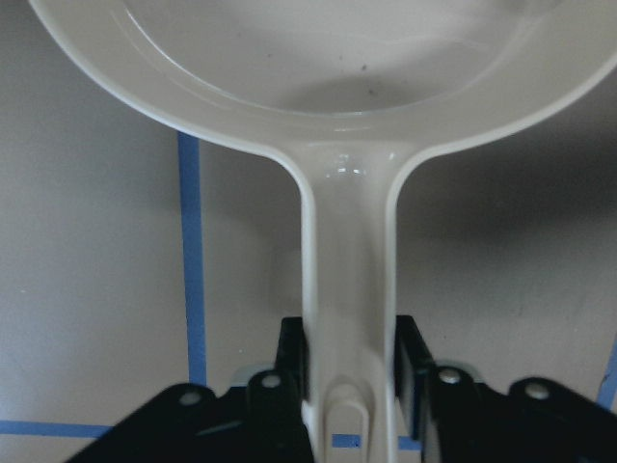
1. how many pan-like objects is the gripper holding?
just one
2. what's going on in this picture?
a black gripper is holding a shiny, pale pan-like object by its handle, above a light surface marked with blue lines.
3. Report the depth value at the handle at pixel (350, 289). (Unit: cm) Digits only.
16.2
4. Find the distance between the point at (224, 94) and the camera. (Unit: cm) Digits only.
19.5
